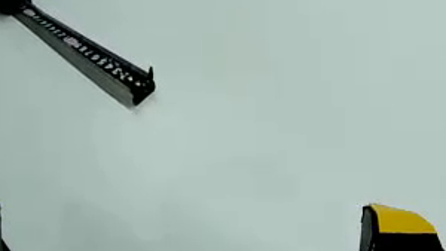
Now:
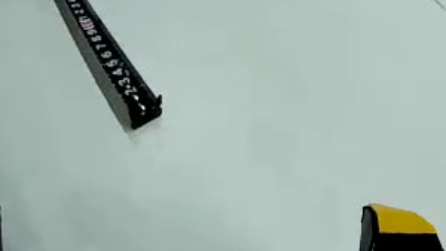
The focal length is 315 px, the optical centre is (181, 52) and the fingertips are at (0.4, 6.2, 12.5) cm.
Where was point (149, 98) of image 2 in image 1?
[141, 75]
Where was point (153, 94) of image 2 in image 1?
[144, 71]
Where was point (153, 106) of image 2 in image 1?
[146, 80]
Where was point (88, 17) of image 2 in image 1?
[70, 36]
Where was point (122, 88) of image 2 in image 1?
[117, 75]
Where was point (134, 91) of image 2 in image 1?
[127, 74]
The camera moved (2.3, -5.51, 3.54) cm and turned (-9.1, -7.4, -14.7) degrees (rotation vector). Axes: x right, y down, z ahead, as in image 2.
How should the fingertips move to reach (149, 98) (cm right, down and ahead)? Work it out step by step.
In image 1: (141, 75)
Lens distortion: small
Without the rotation = (141, 75) rotated by (9.1, 7.4, 14.7) degrees = (183, 20)
Parallax in y = 20 - 98 = -78 px
Pixels from centre = 20 - 52 = -32 px
Depth = (focal length * move down - pixels from centre * move ahead) / parallax = (315 * (-5.51) - (-32) * 3.54) / (-78) = (-1735.65 - (-113.28)) / (-78) = -1622.37 / (-78) = 20.8 cm
Right of the camera = (x - centre x) * depth / focal length = (149 - 181) * 20.8 / 315 = -2.1 cm
Down from the camera = (y - centre y) * depth / focal length = (98 - 52) * 20.8 / 315 = 3.0 cm
Offset = (right, down, depth) - fingertips = (-2.1, 3.0, 20.8) - (0.4, 6.2, 12.5) = (-2.5, -3.2, 8.3) cm
If I closed now, would that point be between the fingertips? no
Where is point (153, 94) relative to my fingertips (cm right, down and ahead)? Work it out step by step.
In image 1: (144, 71)
Lens distortion: small
Without the rotation = (144, 71) rotated by (9.1, 7.4, 14.7) degrees = (187, 17)
Parallax in y = 17 - 94 = -77 px
Pixels from centre = 17 - 52 = -35 px
Depth = (focal length * move down - pixels from centre * move ahead) / parallax = (315 * (-5.51) - (-35) * 3.54) / (-77) = (-1735.65 - (-123.9)) / (-77) = -1611.75 / (-77) = 20.9 cm
Right of the camera = (x - centre x) * depth / focal length = (153 - 181) * 20.9 / 315 = -1.9 cm
Down from the camera = (y - centre y) * depth / focal length = (94 - 52) * 20.9 / 315 = 2.8 cm
Offset = (right, down, depth) - fingertips = (-1.9, 2.8, 20.9) - (0.4, 6.2, 12.5) = (-2.3, -3.4, 8.4) cm
If I closed now, would that point be between the fingertips? no
